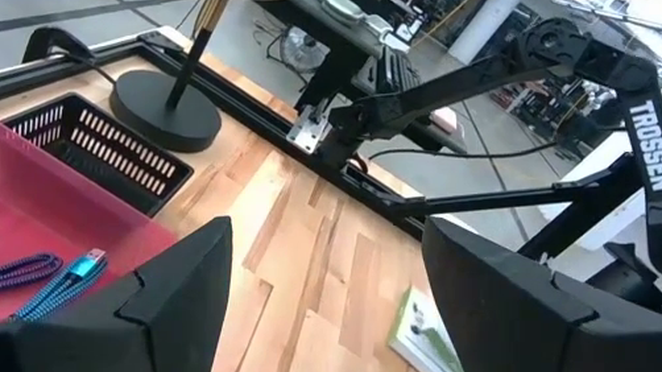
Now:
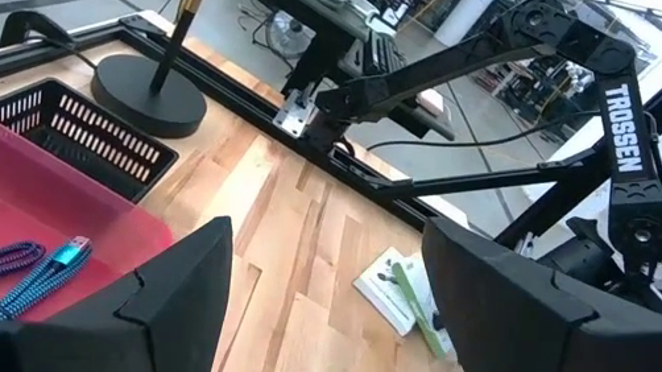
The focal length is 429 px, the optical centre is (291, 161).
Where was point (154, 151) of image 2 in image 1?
[170, 165]
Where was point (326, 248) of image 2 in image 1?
[337, 265]
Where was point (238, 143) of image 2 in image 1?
[251, 158]
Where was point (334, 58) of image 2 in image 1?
[347, 75]
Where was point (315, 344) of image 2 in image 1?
[326, 363]
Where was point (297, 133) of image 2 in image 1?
[310, 149]
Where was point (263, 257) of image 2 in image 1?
[274, 274]
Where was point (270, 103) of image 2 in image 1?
[284, 119]
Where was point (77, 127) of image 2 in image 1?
[95, 141]
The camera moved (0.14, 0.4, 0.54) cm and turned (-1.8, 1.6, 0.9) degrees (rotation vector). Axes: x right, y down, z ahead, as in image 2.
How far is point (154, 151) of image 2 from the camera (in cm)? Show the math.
In image 1: (170, 165)
Lens distortion: small
Without the rotation = (170, 165) rotated by (1.8, -1.6, -0.9) degrees = (157, 154)
Shift in x = 157 - 154 = 3 px, too small to triangulate
Estimated depth ~ 52.6 cm
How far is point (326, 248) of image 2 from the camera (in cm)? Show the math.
In image 1: (337, 265)
Lens distortion: small
Without the rotation = (337, 265) rotated by (1.8, -1.6, -0.9) degrees = (326, 250)
Shift in y = 250 - 248 = 2 px, too small to triangulate
Estimated depth ~ 65.3 cm
